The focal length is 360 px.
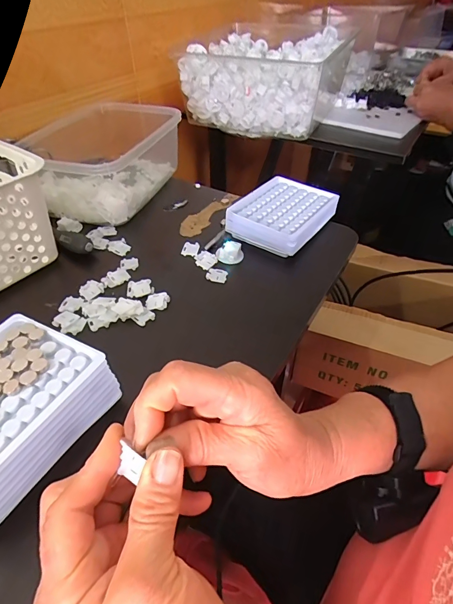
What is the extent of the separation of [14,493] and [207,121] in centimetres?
71.3

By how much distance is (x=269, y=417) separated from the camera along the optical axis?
0.201m

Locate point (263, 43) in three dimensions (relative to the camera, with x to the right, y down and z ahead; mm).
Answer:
(83, -577, 813)

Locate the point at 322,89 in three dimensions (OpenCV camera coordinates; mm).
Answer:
(202, -449, 770)

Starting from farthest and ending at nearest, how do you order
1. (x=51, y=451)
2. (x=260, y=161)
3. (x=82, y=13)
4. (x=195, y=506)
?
1. (x=260, y=161)
2. (x=82, y=13)
3. (x=51, y=451)
4. (x=195, y=506)

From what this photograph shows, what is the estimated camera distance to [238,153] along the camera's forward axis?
1.257 metres

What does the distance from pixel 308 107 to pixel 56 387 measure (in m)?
0.618

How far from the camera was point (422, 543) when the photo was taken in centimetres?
22.1

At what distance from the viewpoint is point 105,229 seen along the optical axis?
18.97 inches

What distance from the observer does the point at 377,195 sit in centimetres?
81.8

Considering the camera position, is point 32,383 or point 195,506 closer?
point 195,506

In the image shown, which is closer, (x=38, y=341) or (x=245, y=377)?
(x=245, y=377)

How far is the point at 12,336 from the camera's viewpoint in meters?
0.280

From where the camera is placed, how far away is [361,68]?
110.4 cm

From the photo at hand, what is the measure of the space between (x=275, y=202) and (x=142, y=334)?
252 millimetres

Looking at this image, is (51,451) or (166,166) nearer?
(51,451)

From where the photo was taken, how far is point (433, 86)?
80.7 cm

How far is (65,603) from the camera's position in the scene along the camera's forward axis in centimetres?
15.3

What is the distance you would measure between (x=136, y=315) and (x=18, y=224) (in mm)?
153

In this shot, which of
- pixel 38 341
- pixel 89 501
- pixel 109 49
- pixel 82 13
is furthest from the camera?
pixel 109 49

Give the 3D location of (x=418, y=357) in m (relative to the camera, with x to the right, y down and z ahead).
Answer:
(0.278, 0.081, 0.529)

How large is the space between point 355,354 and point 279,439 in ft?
1.335

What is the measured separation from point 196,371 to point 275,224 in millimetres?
278
